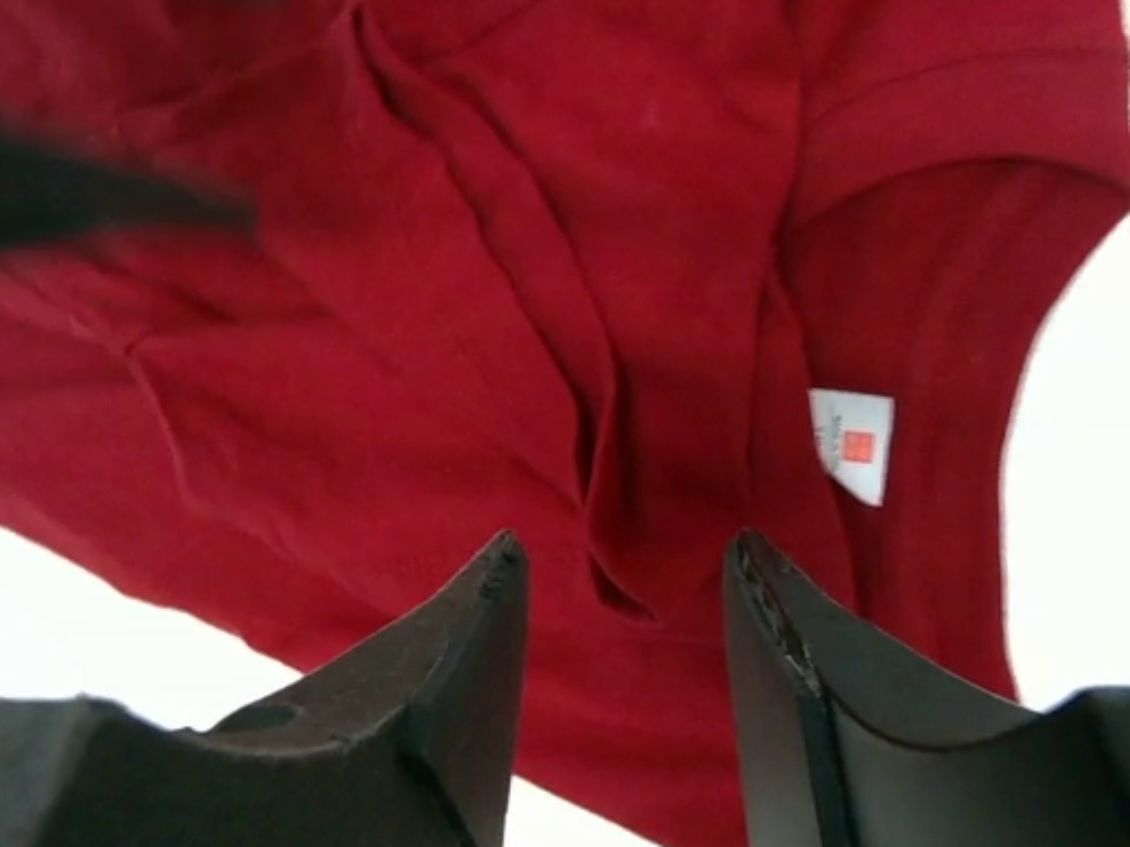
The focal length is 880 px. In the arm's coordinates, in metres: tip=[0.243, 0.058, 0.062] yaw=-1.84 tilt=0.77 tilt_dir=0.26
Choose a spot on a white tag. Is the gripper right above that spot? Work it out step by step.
White tag: at (852, 420)
Spot straight below the gripper: (727, 472)
Gap right in the picture ≈ 0.026 m
Gap up in the picture ≈ 0.012 m
Picture right, in the arm's axes = (cos(yaw), sin(yaw)) = (cos(-1.84), sin(-1.84)) = (-0.266, -0.964)
Picture up, in the arm's axes = (-sin(yaw), cos(yaw)) = (0.964, -0.266)
Move = gap right × picture right + gap up × picture up = 0.026 × (-0.266, -0.964) + 0.012 × (0.964, -0.266) = (0.005, -0.028) m
Target = tip + move = (0.243, 0.058) + (0.005, -0.028) = (0.248, 0.030) m
Length of the move = √(0.005² + (-0.028)²) = 0.028 m
Lined up (within 0.02 m)? 0.028 ≥ 0.02, so no
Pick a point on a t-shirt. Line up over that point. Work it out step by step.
T-shirt: at (618, 161)
Spot straight below the gripper: (727, 472)
Gap right in the picture ≈ -0.029 m
Gap up in the picture ≈ 0.071 m
Picture right, in the arm's axes = (cos(yaw), sin(yaw)) = (cos(-1.84), sin(-1.84)) = (-0.266, -0.964)
Picture up, in the arm's axes = (-sin(yaw), cos(yaw)) = (0.964, -0.266)
Move = gap right × picture right + gap up × picture up = -0.029 × (-0.266, -0.964) + 0.071 × (0.964, -0.266) = (0.076, 0.009) m
Target = tip + move = (0.243, 0.058) + (0.076, 0.009) = (0.319, 0.067) m
Length of the move = √(0.076² + 0.009²) = 0.077 m
Lined up to begin with (within 0.02 m)? 0.077 ≥ 0.02, so no
